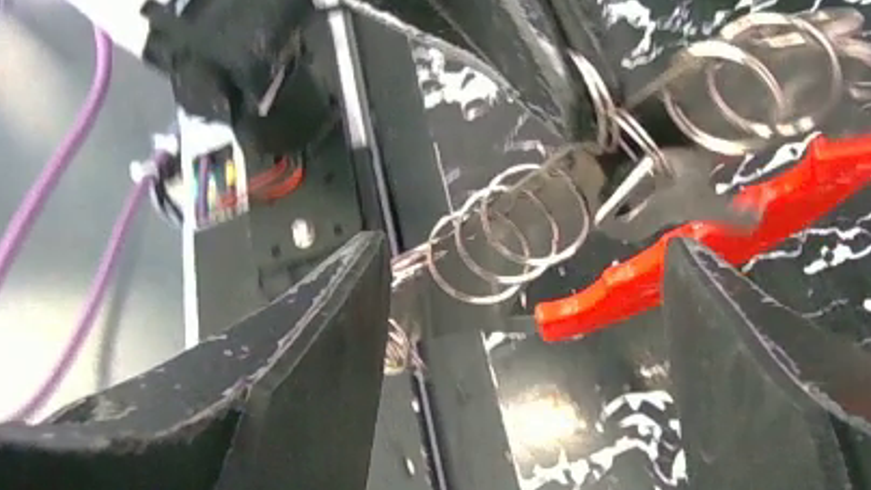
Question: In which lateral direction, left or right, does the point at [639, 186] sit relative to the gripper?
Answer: right

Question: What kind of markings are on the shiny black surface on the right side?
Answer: Irregular white squiggles and patches

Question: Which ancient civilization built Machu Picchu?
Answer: The Inca

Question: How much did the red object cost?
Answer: Can't tell from the photo

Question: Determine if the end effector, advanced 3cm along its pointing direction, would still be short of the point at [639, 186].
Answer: No.

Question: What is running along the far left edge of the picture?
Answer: It is a purple cable or cord.

